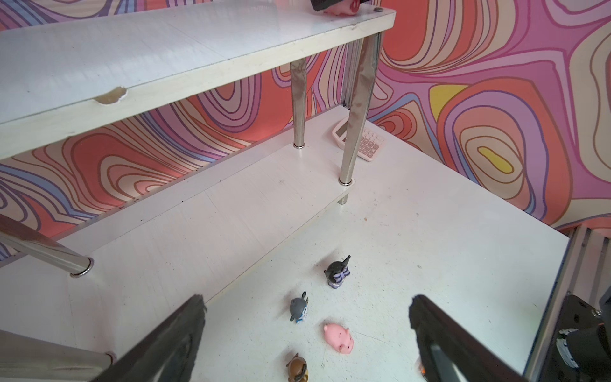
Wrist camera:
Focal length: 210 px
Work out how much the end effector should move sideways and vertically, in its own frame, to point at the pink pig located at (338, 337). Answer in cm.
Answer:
right by 4.8 cm, down by 24.8 cm
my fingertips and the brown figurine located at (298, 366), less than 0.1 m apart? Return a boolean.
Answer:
false
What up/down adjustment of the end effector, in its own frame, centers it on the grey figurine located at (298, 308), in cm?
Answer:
down by 22.1 cm
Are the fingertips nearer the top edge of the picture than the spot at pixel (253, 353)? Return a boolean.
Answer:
true
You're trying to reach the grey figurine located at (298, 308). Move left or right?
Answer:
left
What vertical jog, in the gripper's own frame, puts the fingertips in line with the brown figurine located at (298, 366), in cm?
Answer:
down by 24.4 cm
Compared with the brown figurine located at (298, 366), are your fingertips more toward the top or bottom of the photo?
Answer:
top
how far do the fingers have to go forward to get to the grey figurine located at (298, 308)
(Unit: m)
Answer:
approx. 0.156 m
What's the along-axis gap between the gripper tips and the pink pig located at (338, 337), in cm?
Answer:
approx. 13.0 cm
